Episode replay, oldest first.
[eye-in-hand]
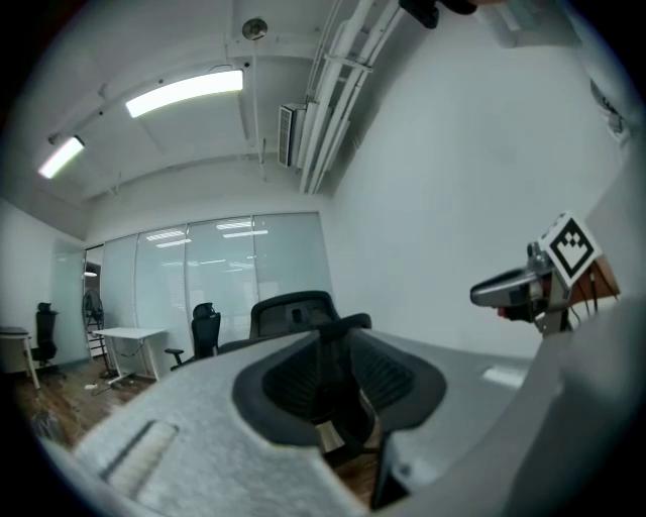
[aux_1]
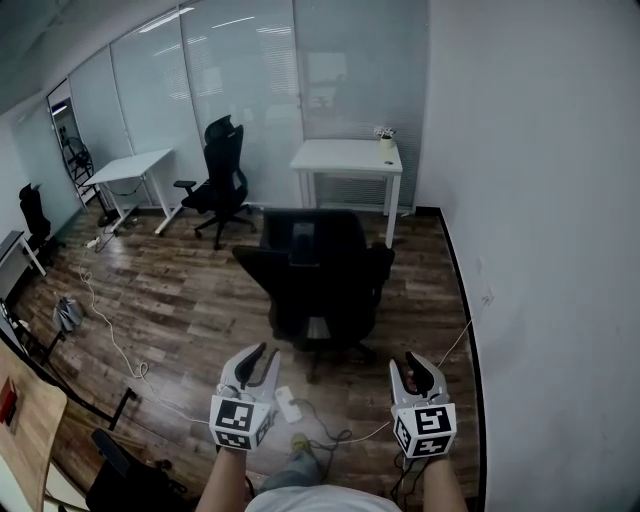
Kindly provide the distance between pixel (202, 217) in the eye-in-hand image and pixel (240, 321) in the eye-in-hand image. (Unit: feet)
5.5 feet
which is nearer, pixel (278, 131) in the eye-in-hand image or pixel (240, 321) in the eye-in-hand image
pixel (278, 131) in the eye-in-hand image
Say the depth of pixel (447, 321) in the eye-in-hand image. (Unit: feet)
2.8 feet
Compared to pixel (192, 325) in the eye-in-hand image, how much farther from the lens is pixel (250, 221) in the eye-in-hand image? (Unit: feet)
3.3 feet
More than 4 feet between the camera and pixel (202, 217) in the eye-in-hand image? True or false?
true
